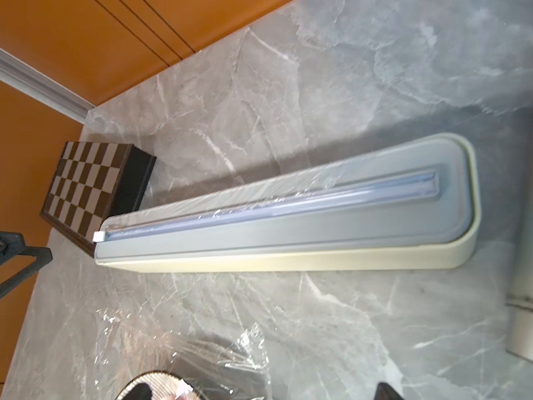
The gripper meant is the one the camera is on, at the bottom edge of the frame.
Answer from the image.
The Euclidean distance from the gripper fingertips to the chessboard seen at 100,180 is 43.9 centimeters.
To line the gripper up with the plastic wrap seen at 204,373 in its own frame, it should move 5.6 centimeters to the left and 13.8 centimeters down.
